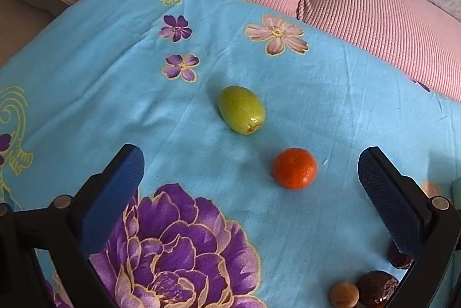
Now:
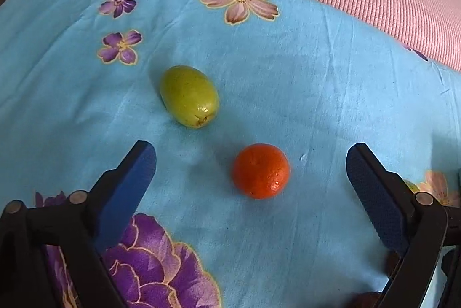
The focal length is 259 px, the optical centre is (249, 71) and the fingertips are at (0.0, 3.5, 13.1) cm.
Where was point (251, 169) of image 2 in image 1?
[290, 165]
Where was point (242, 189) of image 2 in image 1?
[281, 181]
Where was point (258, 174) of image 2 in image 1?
[295, 168]
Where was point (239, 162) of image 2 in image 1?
[280, 160]
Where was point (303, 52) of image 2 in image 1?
[327, 81]
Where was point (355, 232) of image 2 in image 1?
[365, 223]
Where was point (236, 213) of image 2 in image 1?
[275, 200]
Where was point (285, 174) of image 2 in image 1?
[313, 171]
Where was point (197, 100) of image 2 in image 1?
[251, 112]
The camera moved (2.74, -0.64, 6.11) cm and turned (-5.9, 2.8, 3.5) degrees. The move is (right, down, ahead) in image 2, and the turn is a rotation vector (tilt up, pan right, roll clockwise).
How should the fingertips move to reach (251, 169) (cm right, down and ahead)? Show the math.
In image 1: (290, 165)
Lens distortion: small
Without the rotation = (290, 165) rotated by (5.9, -2.8, -3.5) degrees = (281, 133)
Shift in y = 133 - 169 = -36 px
Pixels from centre = 133 - 71 = 62 px
Depth = (focal length * move down - pixels from centre * move ahead) / shift = (259 * (-0.64) - 62 * 6.11) / (-36) = (-165.76 - 378.82) / (-36) = -544.58 / (-36) = 15.1 cm
Right of the camera: about 0.2 cm
Down from the camera: about 6.0 cm
Offset = (right, down, depth) - fingertips = (0.2, 6.0, 15.1) - (0.0, 3.5, 13.1) = (0.2, 2.5, 2.0) cm
Between the fingers? no
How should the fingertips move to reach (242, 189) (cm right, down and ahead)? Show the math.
In image 1: (281, 181)
Lens distortion: small
Without the rotation = (281, 181) rotated by (5.9, -2.8, -3.5) degrees = (273, 149)
Shift in y = 149 - 189 = -40 px
Pixels from centre = 149 - 71 = 78 px
Depth = (focal length * move down - pixels from centre * move ahead) / shift = (259 * (-0.64) - 78 * 6.11) / (-40) = (-165.76 - 476.58) / (-40) = -642.34 / (-40) = 16.1 cm
Right of the camera: about -0.4 cm
Down from the camera: about 7.9 cm
Offset = (right, down, depth) - fingertips = (-0.4, 7.9, 16.1) - (0.0, 3.5, 13.1) = (-0.4, 4.4, 3.0) cm
Between the fingers? no
